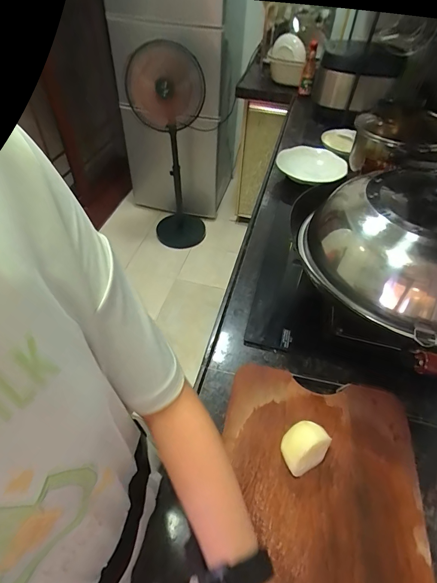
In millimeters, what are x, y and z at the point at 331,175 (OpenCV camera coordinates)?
(312, -320, 946)

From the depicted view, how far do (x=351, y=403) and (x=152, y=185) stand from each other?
160.0cm

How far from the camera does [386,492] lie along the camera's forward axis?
0.462m

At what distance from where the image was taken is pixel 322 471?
476mm

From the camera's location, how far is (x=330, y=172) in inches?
37.56

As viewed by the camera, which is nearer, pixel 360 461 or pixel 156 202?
pixel 360 461

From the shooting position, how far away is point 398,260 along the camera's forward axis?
1.515 ft

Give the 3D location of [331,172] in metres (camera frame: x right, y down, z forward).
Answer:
(0.314, -0.329, 0.951)

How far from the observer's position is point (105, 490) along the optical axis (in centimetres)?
25.6

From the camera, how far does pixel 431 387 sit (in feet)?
1.828

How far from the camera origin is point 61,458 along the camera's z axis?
0.649 ft

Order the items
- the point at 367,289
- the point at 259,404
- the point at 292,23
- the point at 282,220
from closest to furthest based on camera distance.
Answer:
1. the point at 367,289
2. the point at 259,404
3. the point at 282,220
4. the point at 292,23

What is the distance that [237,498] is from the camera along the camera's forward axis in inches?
11.64

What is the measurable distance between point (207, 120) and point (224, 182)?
0.527 metres

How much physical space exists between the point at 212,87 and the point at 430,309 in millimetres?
1326

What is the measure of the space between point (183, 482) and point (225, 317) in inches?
15.73

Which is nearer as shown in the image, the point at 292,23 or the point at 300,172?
the point at 300,172

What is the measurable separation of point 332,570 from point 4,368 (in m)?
0.442

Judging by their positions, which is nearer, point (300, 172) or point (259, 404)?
point (259, 404)

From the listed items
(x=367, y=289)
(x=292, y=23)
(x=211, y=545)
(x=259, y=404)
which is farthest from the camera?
(x=292, y=23)

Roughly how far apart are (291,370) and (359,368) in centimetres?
12.2

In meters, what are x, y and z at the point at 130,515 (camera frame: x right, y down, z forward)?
(-0.091, 0.233, 0.356)

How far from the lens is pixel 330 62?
1.091 m
